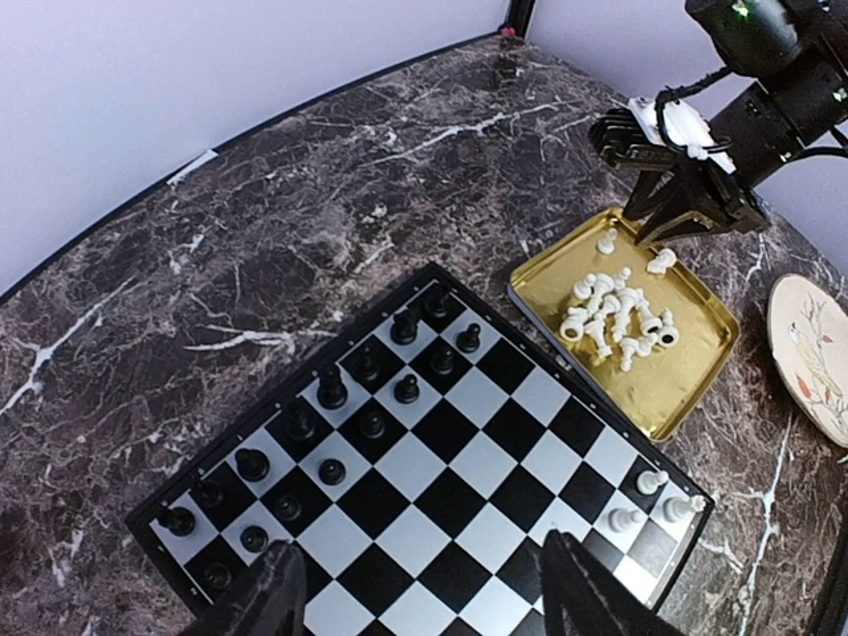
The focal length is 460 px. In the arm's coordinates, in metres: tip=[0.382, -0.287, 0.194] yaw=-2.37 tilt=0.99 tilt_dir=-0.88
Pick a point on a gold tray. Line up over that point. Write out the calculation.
Gold tray: pixel (664, 384)
Going straight down, the gripper lands at: (387, 571)
Gap right in the picture ≈ 0.218 m
Gap up in the picture ≈ 0.125 m
Picture right, in the arm's axes = (cos(yaw), sin(yaw)) = (cos(-2.37), sin(-2.37)) = (-0.717, -0.697)
Picture up, in the arm's axes = (-sin(yaw), cos(yaw)) = (0.697, -0.717)
Move = gap right * picture right + gap up * picture up = 0.218 * (-0.717, -0.697) + 0.125 * (0.697, -0.717) = (-0.069, -0.242) m
Goal = tip + move = (0.382, -0.287) + (-0.069, -0.242) = (0.313, -0.529) m
Length of the move = sqrt((-0.069)^2 + (-0.242)^2) = 0.252 m
Lined up to begin with (within 0.02 m)? 0.252 >= 0.02, so no
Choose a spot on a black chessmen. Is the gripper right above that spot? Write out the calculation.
Black chessmen: pixel (252, 463)
Going straight down, the gripper lands at: (387, 571)
Gap right in the picture ≈ -0.077 m
Gap up in the picture ≈ 0.057 m
Picture right, in the arm's axes = (cos(yaw), sin(yaw)) = (cos(-2.37), sin(-2.37)) = (-0.717, -0.697)
Picture up, in the arm's axes = (-sin(yaw), cos(yaw)) = (0.697, -0.717)
Move = gap right * picture right + gap up * picture up = -0.077 * (-0.717, -0.697) + 0.057 * (0.697, -0.717) = (0.095, 0.013) m
Goal = tip + move = (0.382, -0.287) + (0.095, 0.013) = (0.477, -0.274) m
Length of the move = sqrt(0.095^2 + 0.013^2) = 0.096 m
Lined up (within 0.02 m)? 0.096 >= 0.02, so no
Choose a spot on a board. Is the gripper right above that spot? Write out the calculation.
Board: pixel (419, 546)
Going straight down, the gripper lands at: (387, 571)
Gap right in the picture ≈ 0.018 m
Gap up in the picture ≈ 0.016 m
Picture right, in the arm's axes = (cos(yaw), sin(yaw)) = (cos(-2.37), sin(-2.37)) = (-0.717, -0.697)
Picture up, in the arm's axes = (-sin(yaw), cos(yaw)) = (0.697, -0.717)
Move = gap right * picture right + gap up * picture up = 0.018 * (-0.717, -0.697) + 0.016 * (0.697, -0.717) = (-0.002, -0.024) m
Goal = tip + move = (0.382, -0.287) + (-0.002, -0.024) = (0.380, -0.311) m
Length of the move = sqrt((-0.002)^2 + (-0.024)^2) = 0.024 m
Lined up (within 0.02 m)? 0.024 >= 0.02, so no
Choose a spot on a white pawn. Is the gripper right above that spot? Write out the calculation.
White pawn: pixel (649, 482)
Going straight down, the gripper lands at: (387, 571)
Gap right in the picture ≈ 0.171 m
Gap up in the picture ≈ 0.044 m
Picture right, in the arm's axes = (cos(yaw), sin(yaw)) = (cos(-2.37), sin(-2.37)) = (-0.717, -0.697)
Picture up, in the arm's axes = (-sin(yaw), cos(yaw)) = (0.697, -0.717)
Move = gap right * picture right + gap up * picture up = 0.171 * (-0.717, -0.697) + 0.044 * (0.697, -0.717) = (-0.092, -0.151) m
Goal = tip + move = (0.382, -0.287) + (-0.092, -0.151) = (0.290, -0.438) m
Length of the move = sqrt((-0.092)^2 + (-0.151)^2) = 0.177 m
Lined up (within 0.02 m)? 0.177 >= 0.02, so no
